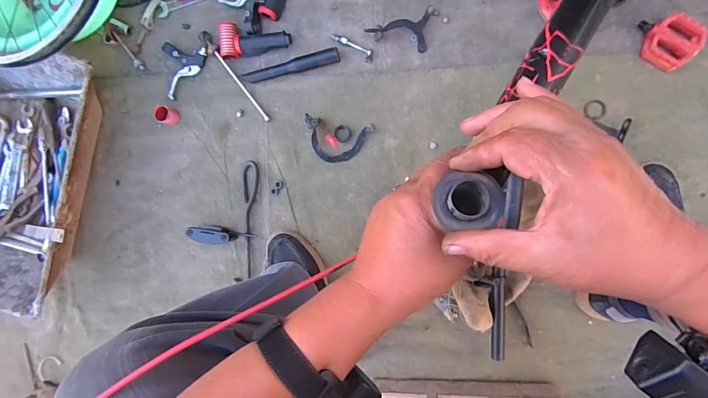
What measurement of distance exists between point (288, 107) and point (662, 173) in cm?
65.3

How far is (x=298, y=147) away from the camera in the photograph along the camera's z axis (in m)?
0.727

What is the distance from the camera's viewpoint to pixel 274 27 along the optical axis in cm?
71.9

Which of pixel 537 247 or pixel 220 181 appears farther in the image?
pixel 220 181

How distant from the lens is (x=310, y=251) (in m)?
0.730

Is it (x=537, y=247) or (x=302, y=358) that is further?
(x=302, y=358)

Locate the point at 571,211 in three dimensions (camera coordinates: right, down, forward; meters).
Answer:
(0.115, 0.006, 0.201)

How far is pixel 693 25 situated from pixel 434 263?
0.663 metres

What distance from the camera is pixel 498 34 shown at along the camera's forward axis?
661mm

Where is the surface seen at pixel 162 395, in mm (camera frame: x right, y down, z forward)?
(-143, 147, 285)

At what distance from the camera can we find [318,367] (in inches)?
10.06

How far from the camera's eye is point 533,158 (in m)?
0.208

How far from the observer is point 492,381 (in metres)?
0.689

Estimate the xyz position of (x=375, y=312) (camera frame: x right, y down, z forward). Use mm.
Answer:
(15, 79, 264)

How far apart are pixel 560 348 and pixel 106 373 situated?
66.6cm

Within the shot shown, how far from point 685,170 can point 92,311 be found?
3.792 feet

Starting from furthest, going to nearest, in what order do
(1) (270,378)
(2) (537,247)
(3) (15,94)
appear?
(3) (15,94), (1) (270,378), (2) (537,247)

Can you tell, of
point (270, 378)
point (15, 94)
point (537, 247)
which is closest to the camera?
point (537, 247)

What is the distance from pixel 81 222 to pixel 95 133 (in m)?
0.185

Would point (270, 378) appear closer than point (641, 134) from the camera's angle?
Yes

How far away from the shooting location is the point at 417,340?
71.1 cm

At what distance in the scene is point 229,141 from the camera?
74.8 cm

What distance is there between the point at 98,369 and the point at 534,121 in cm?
36.0
